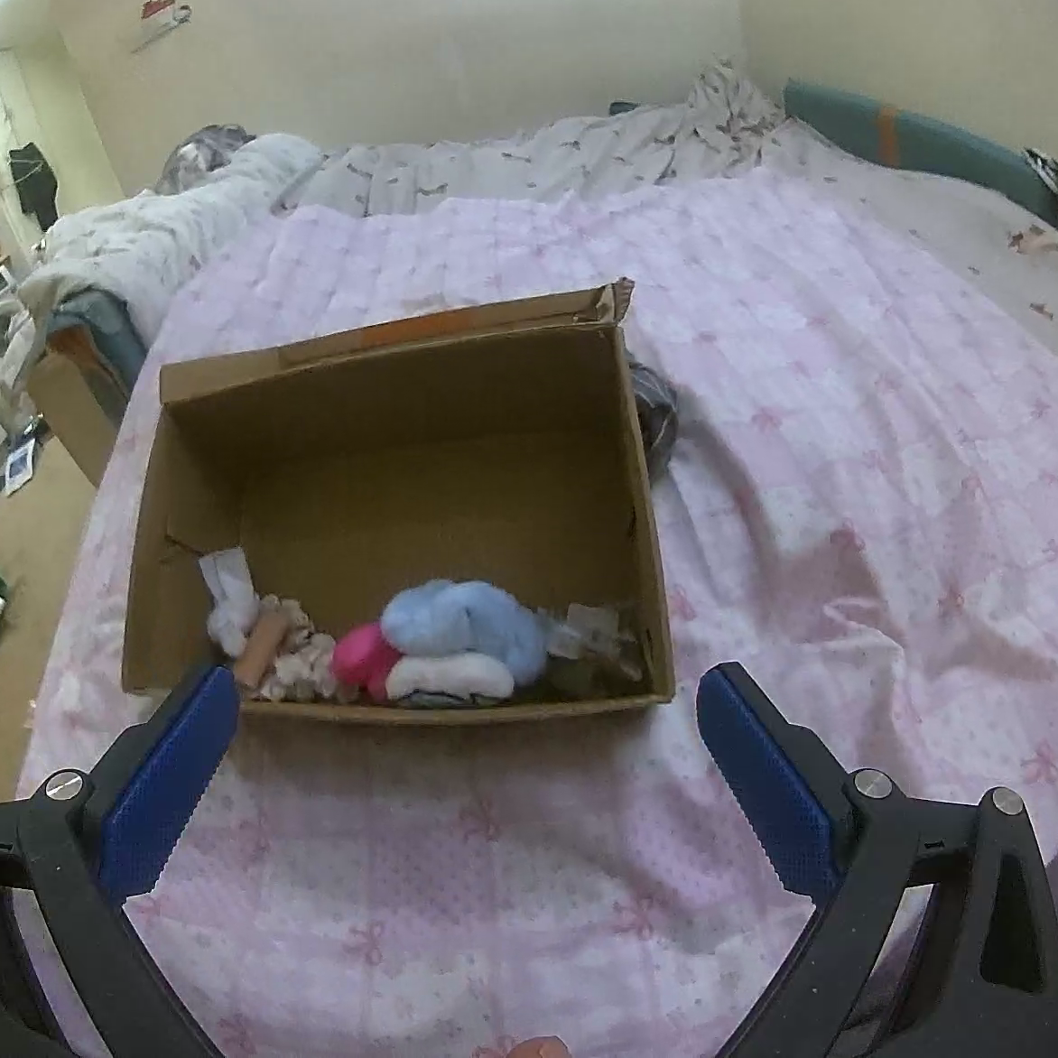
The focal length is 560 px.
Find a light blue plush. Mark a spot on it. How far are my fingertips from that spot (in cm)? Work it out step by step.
Where the fingertips would meet: pixel (477, 662), depth ≈ 12.9 cm
Light blue plush: pixel (433, 619), depth ≈ 25.3 cm
Ahead = object depth − fingertip depth = 25.3 − 12.9 = 12.4 cm
Right of the fingertips ≈ -1.9 cm
Down from the fingertips ≈ 1.4 cm
Straight-line distance = √(ahead² + right² + down²) = √(12.4² + (-1.9)² + 1.4²) = 12.6 cm
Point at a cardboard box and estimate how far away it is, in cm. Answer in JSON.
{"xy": [459, 444], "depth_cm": 36.3}
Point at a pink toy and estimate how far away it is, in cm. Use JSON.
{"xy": [364, 656], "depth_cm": 28.7}
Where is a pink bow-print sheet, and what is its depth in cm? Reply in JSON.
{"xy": [945, 559], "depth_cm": 25.0}
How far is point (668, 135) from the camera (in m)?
1.099
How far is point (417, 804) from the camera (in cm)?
25.6
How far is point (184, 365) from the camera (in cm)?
33.3
